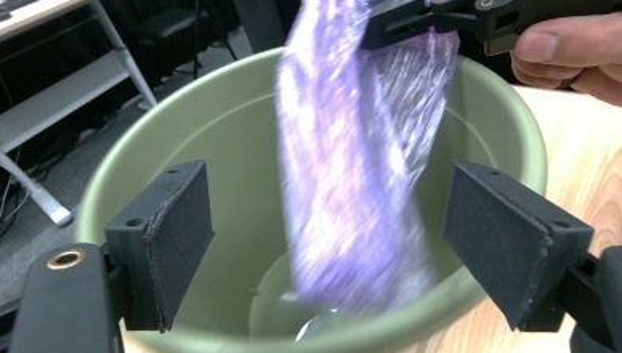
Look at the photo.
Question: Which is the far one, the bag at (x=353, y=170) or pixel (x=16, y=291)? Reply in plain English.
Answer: Looks like pixel (x=16, y=291).

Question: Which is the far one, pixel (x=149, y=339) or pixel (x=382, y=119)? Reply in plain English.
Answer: Looks like pixel (x=382, y=119).

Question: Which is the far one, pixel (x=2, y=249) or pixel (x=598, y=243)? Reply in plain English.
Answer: Looks like pixel (x=2, y=249).

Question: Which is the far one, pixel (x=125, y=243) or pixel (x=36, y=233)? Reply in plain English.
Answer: Looks like pixel (x=36, y=233).

